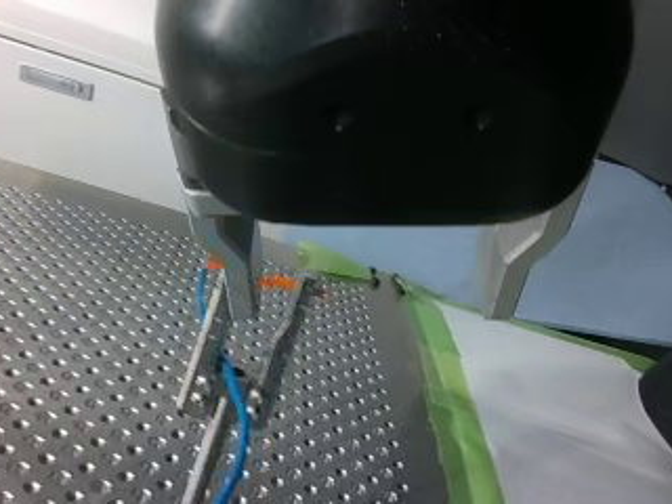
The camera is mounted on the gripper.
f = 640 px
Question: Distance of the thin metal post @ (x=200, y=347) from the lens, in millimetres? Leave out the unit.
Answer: 211

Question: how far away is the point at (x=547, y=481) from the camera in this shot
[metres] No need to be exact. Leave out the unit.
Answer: 0.46

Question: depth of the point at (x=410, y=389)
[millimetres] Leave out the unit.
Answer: 498

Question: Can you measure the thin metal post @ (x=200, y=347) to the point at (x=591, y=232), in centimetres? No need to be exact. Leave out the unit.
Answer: 84

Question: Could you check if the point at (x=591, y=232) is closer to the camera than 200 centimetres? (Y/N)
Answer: Y

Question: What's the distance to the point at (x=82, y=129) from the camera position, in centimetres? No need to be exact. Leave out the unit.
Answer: 107

